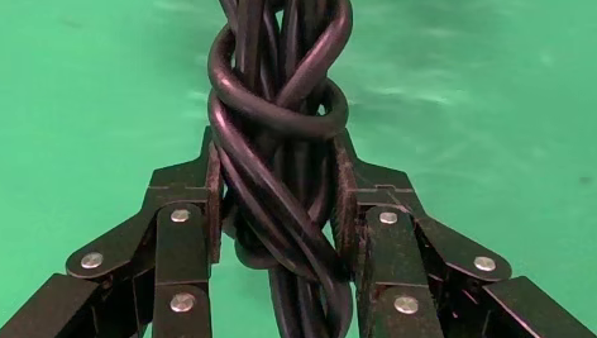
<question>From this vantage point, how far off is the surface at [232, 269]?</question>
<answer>The depth is 24.4 cm.</answer>
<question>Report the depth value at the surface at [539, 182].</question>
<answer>About 23.7 cm from the camera.</answer>
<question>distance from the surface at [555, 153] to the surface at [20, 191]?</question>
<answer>23.0 cm or so.</answer>
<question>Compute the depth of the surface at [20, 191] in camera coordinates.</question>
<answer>Roughly 23.8 cm.</answer>
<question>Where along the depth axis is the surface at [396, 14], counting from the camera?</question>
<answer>Its depth is about 21.6 cm.</answer>
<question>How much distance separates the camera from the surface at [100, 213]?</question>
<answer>Estimated at 24.0 cm.</answer>
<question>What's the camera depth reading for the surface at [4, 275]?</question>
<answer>Close to 25.0 cm.</answer>
